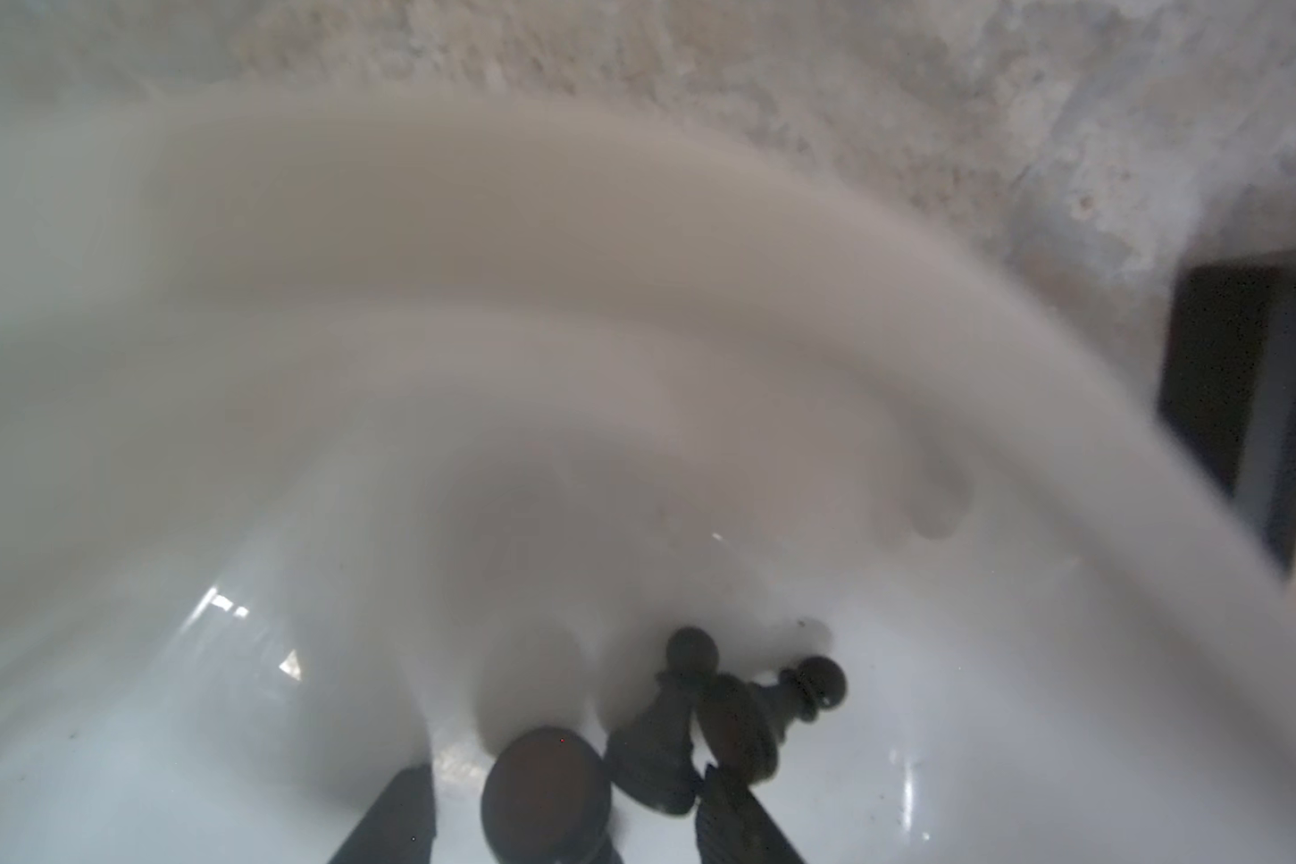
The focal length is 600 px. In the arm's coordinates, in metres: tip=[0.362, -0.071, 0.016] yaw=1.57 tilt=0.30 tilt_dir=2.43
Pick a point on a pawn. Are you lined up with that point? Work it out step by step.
Pawn: pixel (546, 811)
Going straight down, the gripper lands at: (561, 801)
Error right in the picture ≈ -0.002 m
Error up in the picture ≈ -0.001 m
Picture right, in the arm's axes = (cos(yaw), sin(yaw)) = (cos(1.57), sin(1.57)) = (0.001, 1.000)
Picture up, in the arm's axes = (-sin(yaw), cos(yaw)) = (-1.000, 0.001)
Move = error right · picture right + error up · picture up = -0.002 · (0.001, 1.000) + (-0.001) · (-1.000, 0.001) = (0.001, -0.002) m
Goal = tip + move = (0.362, -0.071) + (0.001, -0.002) = (0.363, -0.073) m
Distance to move = √(0.001² + (-0.002)²) = 0.002 m
Lined up (within 0.02 m)? 0.002 < 0.02, so yes
